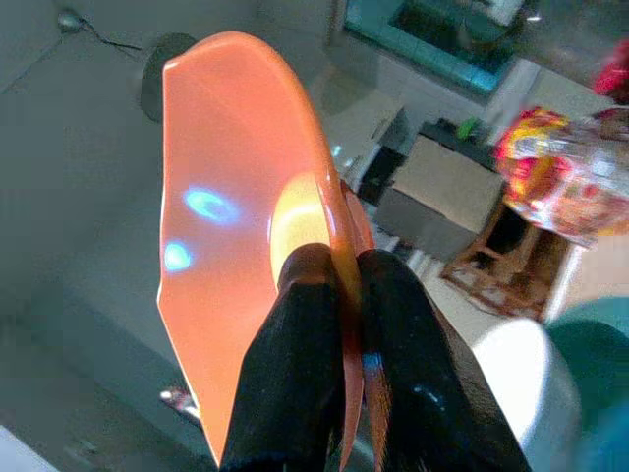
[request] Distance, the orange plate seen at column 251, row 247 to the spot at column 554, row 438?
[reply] around 21.5 centimetres
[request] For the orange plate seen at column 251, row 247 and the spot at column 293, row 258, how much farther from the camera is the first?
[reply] around 11.5 centimetres
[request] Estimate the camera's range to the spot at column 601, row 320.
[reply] around 29.1 centimetres
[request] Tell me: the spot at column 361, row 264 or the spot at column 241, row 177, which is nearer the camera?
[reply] the spot at column 361, row 264
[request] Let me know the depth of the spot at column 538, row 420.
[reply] around 23.7 centimetres
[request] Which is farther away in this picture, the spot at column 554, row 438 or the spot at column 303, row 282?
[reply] the spot at column 554, row 438
